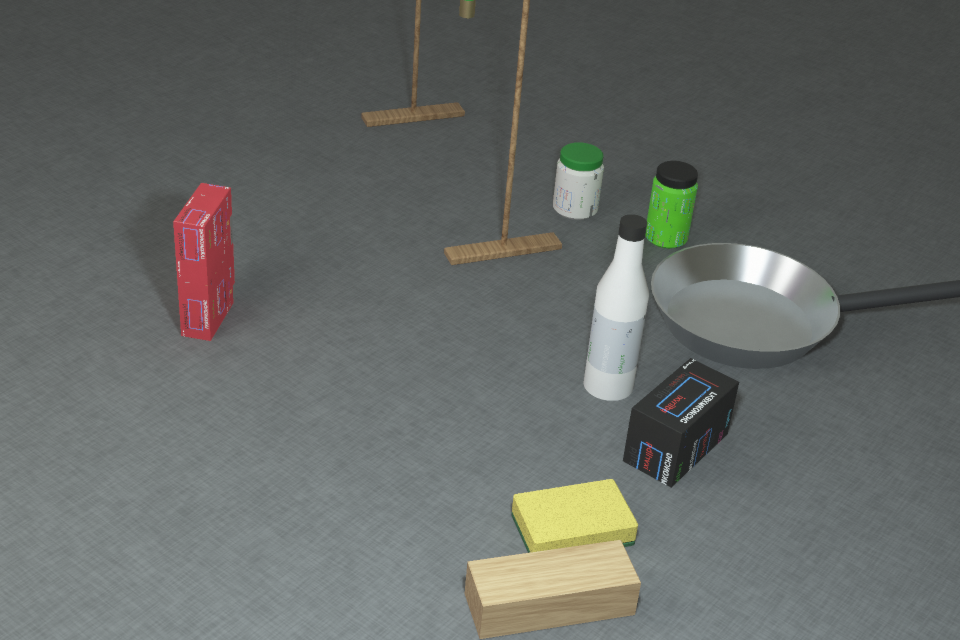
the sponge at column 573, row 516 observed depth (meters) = 1.46
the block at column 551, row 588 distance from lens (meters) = 1.35
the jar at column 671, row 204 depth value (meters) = 1.90
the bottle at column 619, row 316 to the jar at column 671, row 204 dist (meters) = 0.35
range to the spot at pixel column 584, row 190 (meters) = 1.96
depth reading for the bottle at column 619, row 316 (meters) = 1.60
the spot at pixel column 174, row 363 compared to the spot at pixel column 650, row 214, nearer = spot at pixel column 174, row 363
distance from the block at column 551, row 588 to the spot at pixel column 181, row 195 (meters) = 0.90
